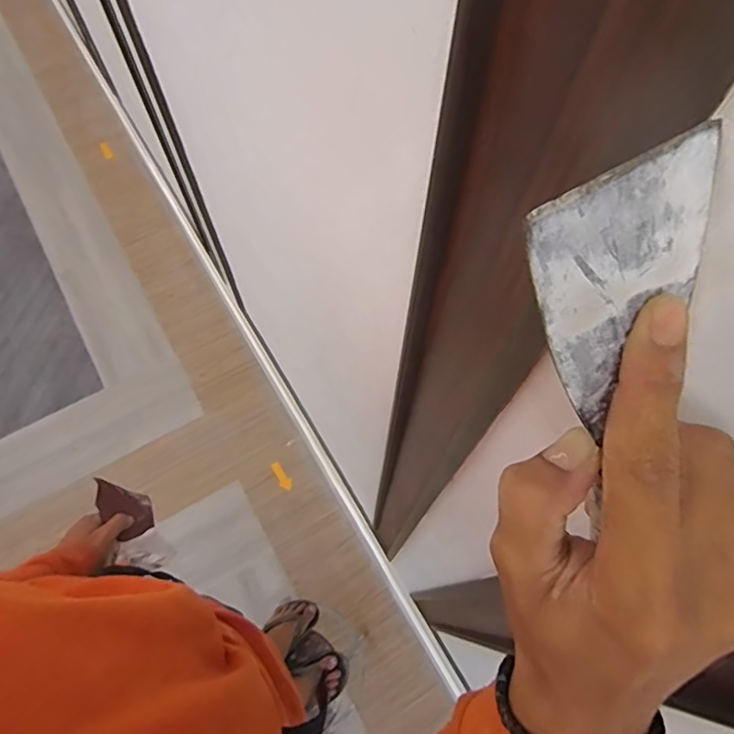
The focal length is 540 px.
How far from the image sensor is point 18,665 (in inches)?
9.43

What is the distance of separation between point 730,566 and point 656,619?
0.098 ft

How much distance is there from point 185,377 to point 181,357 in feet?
0.367

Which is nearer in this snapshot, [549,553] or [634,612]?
[634,612]

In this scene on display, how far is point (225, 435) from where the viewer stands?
2.254 metres

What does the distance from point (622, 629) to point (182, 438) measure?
2299 millimetres

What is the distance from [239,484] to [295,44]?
156.2cm

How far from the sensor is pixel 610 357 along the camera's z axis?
0.154 metres

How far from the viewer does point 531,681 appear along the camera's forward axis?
0.706 feet

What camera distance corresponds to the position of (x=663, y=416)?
148 millimetres

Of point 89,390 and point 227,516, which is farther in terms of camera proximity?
point 89,390

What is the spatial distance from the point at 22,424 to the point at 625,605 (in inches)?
106.19

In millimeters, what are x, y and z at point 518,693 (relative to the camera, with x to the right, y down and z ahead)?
(63, 135, 221)

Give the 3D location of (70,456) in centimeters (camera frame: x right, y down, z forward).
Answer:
(-126.1, 38.0, 228.2)

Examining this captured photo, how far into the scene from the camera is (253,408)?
2273mm

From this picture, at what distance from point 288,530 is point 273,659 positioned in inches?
60.49

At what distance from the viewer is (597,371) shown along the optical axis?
155 millimetres

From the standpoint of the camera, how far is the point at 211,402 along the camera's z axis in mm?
2323

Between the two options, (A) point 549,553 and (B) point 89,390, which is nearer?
(A) point 549,553

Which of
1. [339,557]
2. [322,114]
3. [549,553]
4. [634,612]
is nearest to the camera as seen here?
[634,612]

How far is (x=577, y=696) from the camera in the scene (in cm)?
19.2

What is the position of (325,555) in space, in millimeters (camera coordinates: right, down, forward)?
(-161, 721, 2045)

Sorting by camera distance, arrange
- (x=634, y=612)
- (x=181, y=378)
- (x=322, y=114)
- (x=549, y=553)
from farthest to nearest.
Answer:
(x=181, y=378) → (x=322, y=114) → (x=549, y=553) → (x=634, y=612)
